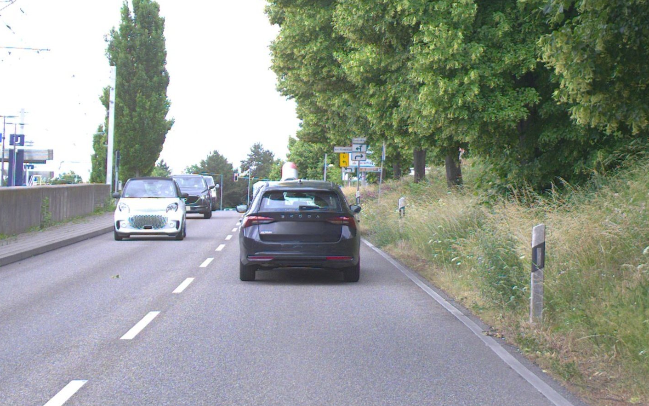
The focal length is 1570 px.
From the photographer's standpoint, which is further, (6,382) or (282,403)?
(6,382)

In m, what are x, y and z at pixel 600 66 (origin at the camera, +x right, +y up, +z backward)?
(2.47, 1.21, -14.13)

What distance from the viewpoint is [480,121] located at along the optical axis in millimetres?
25122

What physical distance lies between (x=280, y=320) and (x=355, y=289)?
4.65m

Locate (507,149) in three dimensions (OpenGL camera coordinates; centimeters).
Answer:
(355, 102, -3047)

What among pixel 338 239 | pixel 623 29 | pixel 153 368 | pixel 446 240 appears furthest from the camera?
pixel 446 240

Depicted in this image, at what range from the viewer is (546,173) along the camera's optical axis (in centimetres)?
2634

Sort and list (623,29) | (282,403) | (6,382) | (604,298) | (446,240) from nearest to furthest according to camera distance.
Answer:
(282,403) → (6,382) → (623,29) → (604,298) → (446,240)

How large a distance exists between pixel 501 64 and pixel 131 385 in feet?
48.8

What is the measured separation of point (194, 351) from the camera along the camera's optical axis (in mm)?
14015

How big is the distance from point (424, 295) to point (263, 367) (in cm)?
826

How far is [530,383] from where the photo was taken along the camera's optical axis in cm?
1189

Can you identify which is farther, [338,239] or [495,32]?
[495,32]

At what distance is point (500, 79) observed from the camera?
82.4 ft

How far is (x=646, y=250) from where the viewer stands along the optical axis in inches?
639

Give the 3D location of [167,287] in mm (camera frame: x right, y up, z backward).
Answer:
(-2173, -1168, -21796)

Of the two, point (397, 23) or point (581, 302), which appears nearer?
point (581, 302)

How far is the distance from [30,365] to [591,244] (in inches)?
257

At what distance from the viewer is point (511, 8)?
84.8 ft

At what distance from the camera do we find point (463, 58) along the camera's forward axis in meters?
24.8

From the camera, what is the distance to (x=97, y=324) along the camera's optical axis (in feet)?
53.7

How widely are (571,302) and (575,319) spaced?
0.79 m

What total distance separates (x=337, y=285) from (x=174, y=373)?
9946 mm
